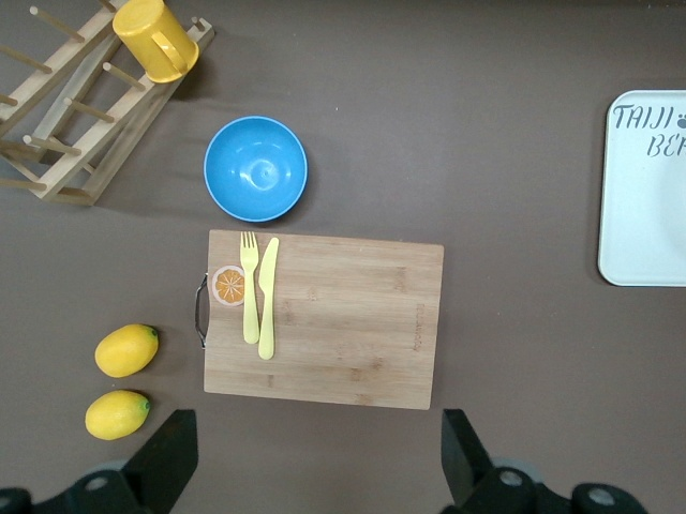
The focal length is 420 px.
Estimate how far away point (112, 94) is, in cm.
57.8
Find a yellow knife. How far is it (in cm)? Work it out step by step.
Pixel: (265, 348)
Endpoints: (264, 359), (269, 242)
Size in the image = √((269 - 264)² + (359 - 242)²) = 117 px
True size ≈ 16.6 cm
Depth = focal length · true size / size in the image = 420 · 16.6 / 117 = 59.6 cm
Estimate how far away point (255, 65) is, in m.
0.57
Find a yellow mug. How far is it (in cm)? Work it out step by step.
Pixel: (146, 26)
Endpoints: (133, 55), (177, 21)
Size in the image = √((177 - 133)² + (55 - 21)²) = 56 px
True size ≈ 6.5 cm
Depth = focal length · true size / size in the image = 420 · 6.5 / 56 = 48.8 cm
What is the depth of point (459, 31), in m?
0.56
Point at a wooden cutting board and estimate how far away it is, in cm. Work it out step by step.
Pixel: (356, 300)
Endpoints: (210, 311), (436, 327)
Size in the image = √((436 - 210)² + (327 - 311)²) = 227 px
True size ≈ 31.9 cm
Depth = focal length · true size / size in the image = 420 · 31.9 / 227 = 59.0 cm
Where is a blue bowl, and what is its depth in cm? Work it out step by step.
Pixel: (255, 161)
Endpoints: (255, 116), (255, 221)
Size in the image = 221 - 116 = 105 px
True size ≈ 13.4 cm
Depth = focal length · true size / size in the image = 420 · 13.4 / 105 = 53.6 cm
